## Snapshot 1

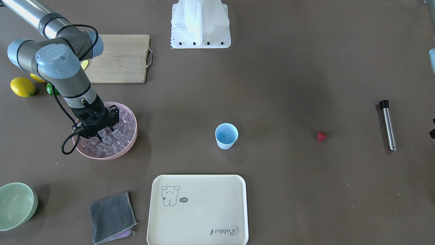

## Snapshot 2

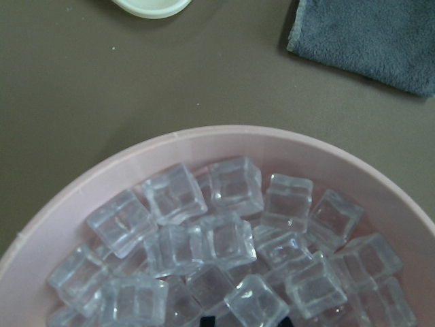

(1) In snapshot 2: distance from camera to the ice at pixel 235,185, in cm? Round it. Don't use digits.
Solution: fifteen centimetres
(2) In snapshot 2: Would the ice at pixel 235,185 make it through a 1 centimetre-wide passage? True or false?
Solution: false
